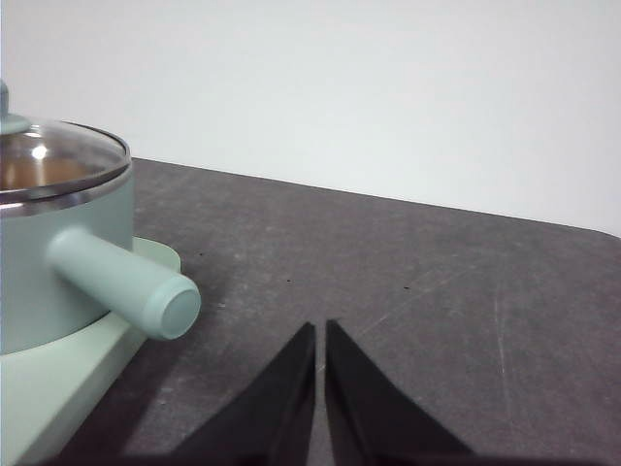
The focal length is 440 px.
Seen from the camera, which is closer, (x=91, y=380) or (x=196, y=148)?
(x=91, y=380)

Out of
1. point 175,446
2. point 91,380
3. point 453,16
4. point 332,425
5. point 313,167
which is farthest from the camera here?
point 313,167

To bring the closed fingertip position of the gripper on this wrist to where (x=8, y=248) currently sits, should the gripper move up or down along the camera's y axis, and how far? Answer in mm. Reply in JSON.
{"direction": "up", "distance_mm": 22}

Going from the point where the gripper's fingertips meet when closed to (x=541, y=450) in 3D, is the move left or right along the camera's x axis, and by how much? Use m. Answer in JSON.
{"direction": "right", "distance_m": 0.149}

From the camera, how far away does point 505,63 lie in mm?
638

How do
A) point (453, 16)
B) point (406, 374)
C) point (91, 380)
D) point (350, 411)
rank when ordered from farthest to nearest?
point (453, 16), point (406, 374), point (91, 380), point (350, 411)

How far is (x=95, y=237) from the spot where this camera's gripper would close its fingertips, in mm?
168

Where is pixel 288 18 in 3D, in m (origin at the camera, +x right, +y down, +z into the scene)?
(-0.043, -0.312, 0.644)

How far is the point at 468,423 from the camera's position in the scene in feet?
1.011

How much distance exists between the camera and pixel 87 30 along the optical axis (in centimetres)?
68.1

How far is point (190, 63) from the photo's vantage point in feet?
2.246

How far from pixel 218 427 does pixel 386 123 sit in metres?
0.661

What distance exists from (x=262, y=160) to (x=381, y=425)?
2.254 ft

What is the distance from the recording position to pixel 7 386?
0.710ft

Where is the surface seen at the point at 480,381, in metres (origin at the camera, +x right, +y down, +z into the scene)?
(0.130, 0.119, 0.351)

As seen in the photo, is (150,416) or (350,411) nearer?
(350,411)

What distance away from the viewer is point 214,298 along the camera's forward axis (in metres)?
0.405

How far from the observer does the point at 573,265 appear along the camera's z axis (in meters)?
0.585

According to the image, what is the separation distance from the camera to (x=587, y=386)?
36.2 centimetres

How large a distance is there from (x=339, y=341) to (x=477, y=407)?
26.5cm

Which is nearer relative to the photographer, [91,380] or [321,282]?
[91,380]

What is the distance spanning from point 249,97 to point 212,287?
38.3 cm

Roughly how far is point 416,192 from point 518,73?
0.227m

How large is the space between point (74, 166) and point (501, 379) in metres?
0.364

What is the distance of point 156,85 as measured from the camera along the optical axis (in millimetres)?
703

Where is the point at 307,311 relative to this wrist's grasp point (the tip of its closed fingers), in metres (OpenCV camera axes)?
(-0.011, 0.044, 0.283)

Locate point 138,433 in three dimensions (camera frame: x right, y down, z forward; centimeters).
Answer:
(-10.9, 12.2, 26.6)
